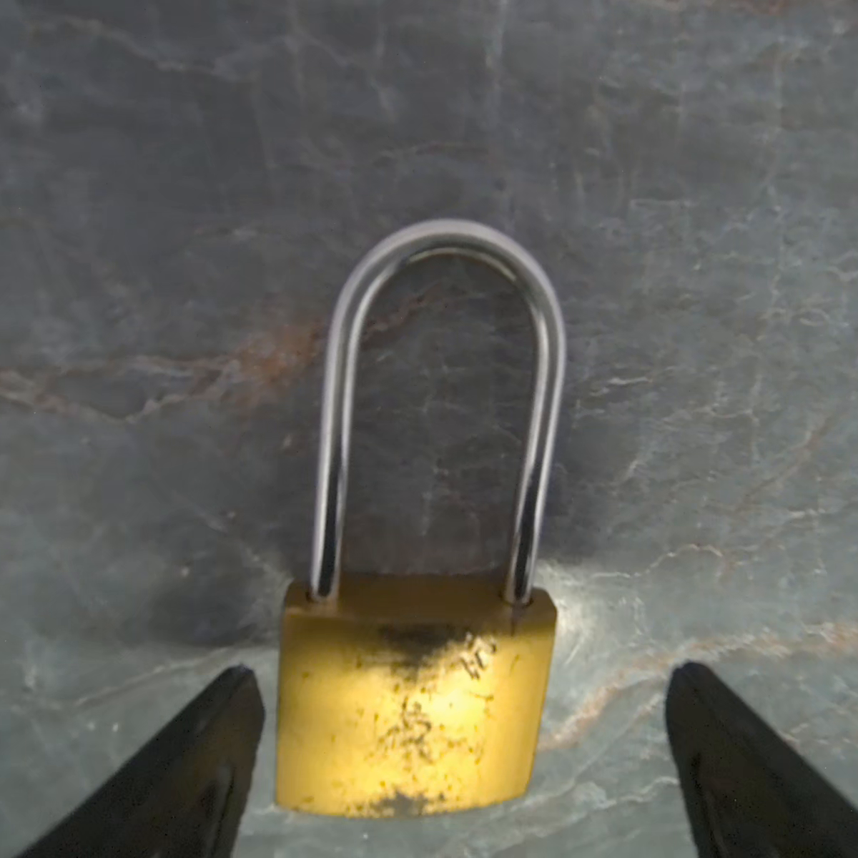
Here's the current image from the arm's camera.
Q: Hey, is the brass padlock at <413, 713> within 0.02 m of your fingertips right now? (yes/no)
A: yes
